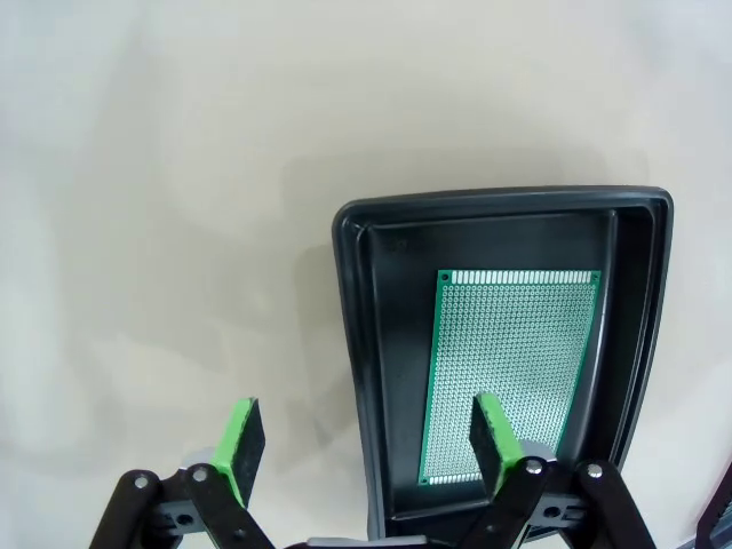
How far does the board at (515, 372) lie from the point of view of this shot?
186 mm.

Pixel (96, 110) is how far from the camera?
137 mm.

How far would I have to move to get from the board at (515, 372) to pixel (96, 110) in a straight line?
223 mm.

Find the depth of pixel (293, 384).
181 mm.

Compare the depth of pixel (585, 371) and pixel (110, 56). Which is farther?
Pixel (585, 371).

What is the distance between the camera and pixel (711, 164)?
158 mm.

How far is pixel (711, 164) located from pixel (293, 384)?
245 mm.

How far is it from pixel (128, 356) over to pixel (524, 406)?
196 mm.

